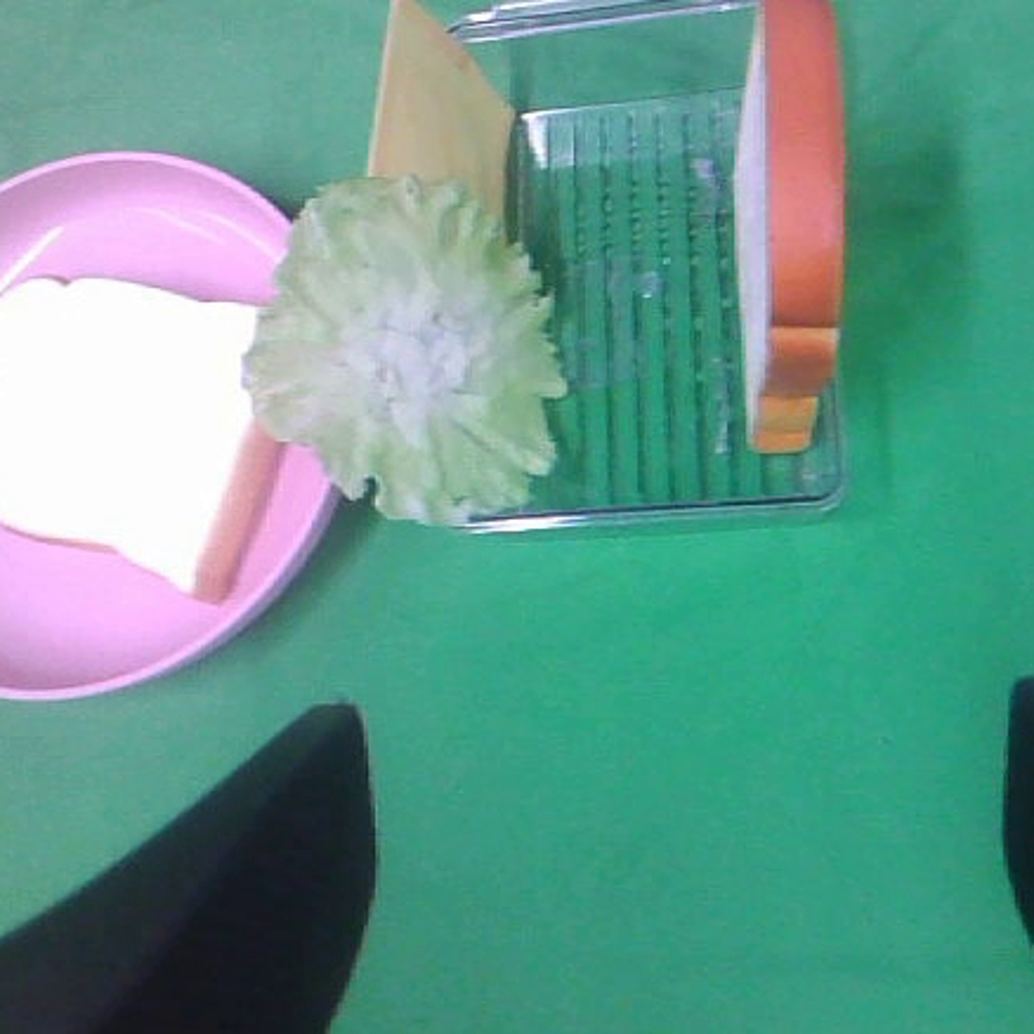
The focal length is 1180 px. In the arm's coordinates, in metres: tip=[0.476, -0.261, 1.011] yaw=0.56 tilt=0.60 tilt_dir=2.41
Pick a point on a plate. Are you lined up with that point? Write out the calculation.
Plate: at (22, 617)
Where the gripper would land, going straight down: (799, 733)
Error right in the image ≈ -0.281 m
Error up in the image ≈ 0.040 m
Image right, in the arm's axes = (cos(yaw), sin(yaw)) = (cos(0.56), sin(0.56)) = (0.847, 0.531)
Image up, in the arm's axes = (-sin(yaw), cos(yaw)) = (-0.531, 0.847)
Move = error right × image right + error up × image up = -0.281 × (0.847, 0.531) + 0.040 × (-0.531, 0.847) = (-0.259, -0.115) m
Goal = tip + move = (0.476, -0.261) + (-0.259, -0.115) = (0.217, -0.376) m
Length of the move = √((-0.259)² + (-0.115)²) = 0.283 m
Lined up (within 0.02 m)? 0.283 ≥ 0.02, so no
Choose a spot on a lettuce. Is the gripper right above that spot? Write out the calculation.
Lettuce: at (400, 357)
Where the gripper would land, going straight down: (799, 733)
Error right in the image ≈ -0.123 m
Error up in the image ≈ 0.118 m
Image right, in the arm's axes = (cos(yaw), sin(yaw)) = (cos(0.56), sin(0.56)) = (0.847, 0.531)
Image up, in the arm's axes = (-sin(yaw), cos(yaw)) = (-0.531, 0.847)
Move = error right × image right + error up × image up = -0.123 × (0.847, 0.531) + 0.118 × (-0.531, 0.847) = (-0.167, 0.035) m
Goal = tip + move = (0.476, -0.261) + (-0.167, 0.035) = (0.309, -0.226) m
Length of the move = √((-0.167)² + 0.035²) = 0.171 m
Lined up (within 0.02 m)? 0.171 ≥ 0.02, so no
